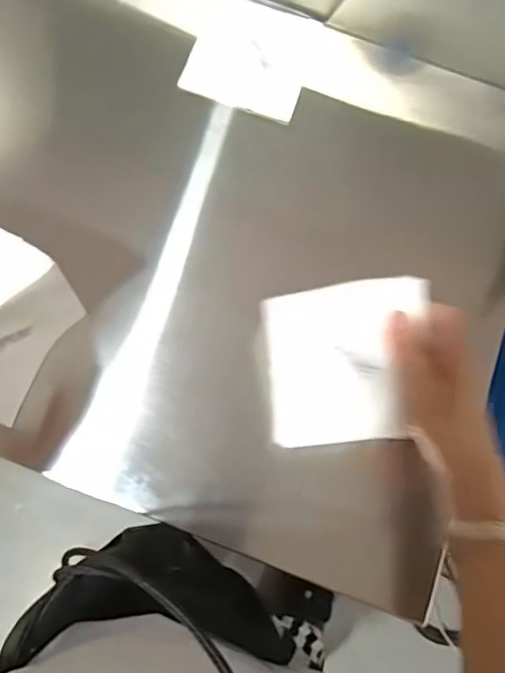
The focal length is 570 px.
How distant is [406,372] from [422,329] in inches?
1.33

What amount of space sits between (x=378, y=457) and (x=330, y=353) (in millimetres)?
244

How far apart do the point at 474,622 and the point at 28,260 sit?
1.214 ft

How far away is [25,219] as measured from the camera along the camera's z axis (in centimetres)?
75.9

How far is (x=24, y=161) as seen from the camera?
731 mm

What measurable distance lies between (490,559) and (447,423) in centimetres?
9.1

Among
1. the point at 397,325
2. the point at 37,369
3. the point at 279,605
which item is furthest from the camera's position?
the point at 279,605

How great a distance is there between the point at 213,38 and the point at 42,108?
0.27m

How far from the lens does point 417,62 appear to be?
1.895ft

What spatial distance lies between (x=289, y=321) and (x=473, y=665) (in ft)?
0.85

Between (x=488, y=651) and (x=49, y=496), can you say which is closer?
(x=488, y=651)

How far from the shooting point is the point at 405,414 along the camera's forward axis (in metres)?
0.41

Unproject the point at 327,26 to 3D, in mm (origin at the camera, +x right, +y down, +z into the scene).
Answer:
(76, -313, 580)

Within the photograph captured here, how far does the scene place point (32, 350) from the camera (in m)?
0.45

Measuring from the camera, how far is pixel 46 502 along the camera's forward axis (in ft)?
4.35

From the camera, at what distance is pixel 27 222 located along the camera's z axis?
2.495 ft

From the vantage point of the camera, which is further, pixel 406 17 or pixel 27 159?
pixel 27 159

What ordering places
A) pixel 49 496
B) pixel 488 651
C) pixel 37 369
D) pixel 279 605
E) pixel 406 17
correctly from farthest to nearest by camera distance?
pixel 49 496, pixel 279 605, pixel 406 17, pixel 37 369, pixel 488 651

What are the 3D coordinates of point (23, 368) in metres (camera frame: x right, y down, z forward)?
(-0.183, 0.025, 0.451)

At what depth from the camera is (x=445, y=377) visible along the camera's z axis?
0.41m

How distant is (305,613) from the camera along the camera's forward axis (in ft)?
3.88

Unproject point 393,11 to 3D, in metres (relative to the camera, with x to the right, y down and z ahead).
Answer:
(0.134, -0.309, 0.546)

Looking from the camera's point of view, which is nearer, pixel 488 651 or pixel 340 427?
pixel 488 651
